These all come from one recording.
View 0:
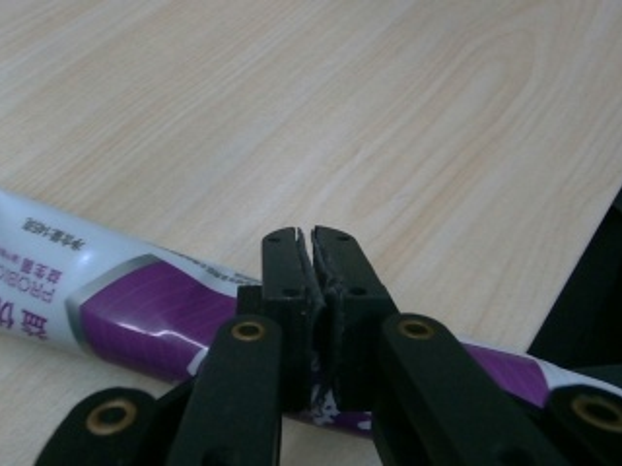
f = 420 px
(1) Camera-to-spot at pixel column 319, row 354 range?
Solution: I'd estimate 82 millimeters.
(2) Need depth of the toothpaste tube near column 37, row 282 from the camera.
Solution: 105 millimeters.
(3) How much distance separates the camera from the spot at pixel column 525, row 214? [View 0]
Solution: 152 millimeters or so.
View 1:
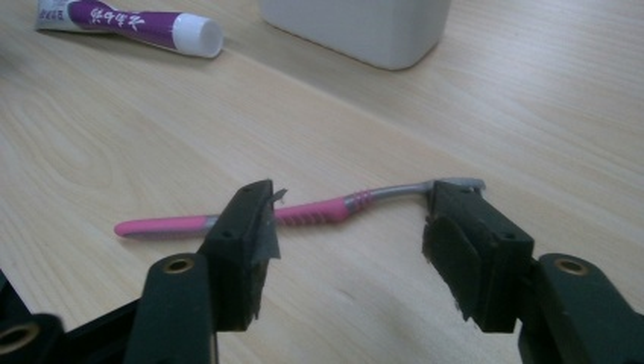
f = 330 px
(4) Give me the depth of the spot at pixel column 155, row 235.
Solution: Depth: 169 millimeters.
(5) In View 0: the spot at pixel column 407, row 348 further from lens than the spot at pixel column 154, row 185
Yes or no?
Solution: No.
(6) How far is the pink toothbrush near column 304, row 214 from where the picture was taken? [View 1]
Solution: Approximately 164 millimeters.
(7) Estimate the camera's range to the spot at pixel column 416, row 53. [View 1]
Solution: The depth is 216 millimeters.
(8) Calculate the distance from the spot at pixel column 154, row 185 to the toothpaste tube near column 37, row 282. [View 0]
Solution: Roughly 49 millimeters.
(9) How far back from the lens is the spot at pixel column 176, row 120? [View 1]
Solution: 218 millimeters or so.
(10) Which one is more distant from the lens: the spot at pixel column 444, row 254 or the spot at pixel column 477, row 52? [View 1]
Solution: My answer is the spot at pixel column 477, row 52.
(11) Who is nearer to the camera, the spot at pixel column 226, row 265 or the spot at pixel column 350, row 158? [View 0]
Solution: It's the spot at pixel column 226, row 265.
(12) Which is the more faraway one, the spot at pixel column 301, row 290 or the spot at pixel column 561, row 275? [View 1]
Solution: Looks like the spot at pixel column 301, row 290.
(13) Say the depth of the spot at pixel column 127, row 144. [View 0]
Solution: Approximately 145 millimeters.
